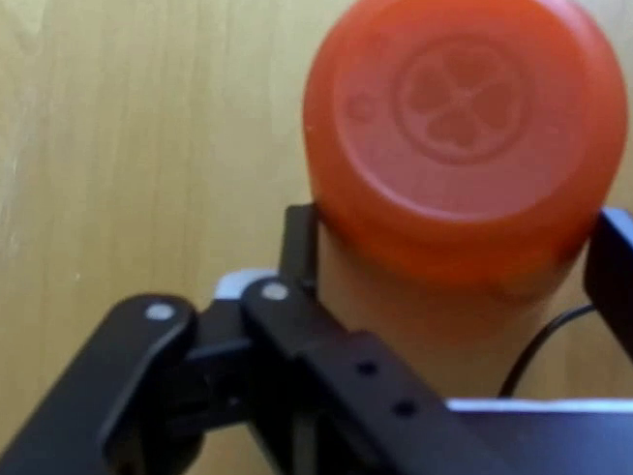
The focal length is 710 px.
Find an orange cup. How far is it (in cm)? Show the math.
Pixel: (463, 101)
Edge pixels: (303, 120), (625, 135)
Size in the image = √((625 − 303)² + (135 − 120)²) = 322 px
Physical size ≈ 6.4 cm
Distance = focal length × physical size ÷ size in the image = 710 × 6.4 ÷ 322 = 14.1 cm
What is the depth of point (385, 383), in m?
0.09
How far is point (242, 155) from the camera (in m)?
0.25
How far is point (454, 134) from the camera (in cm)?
13.8
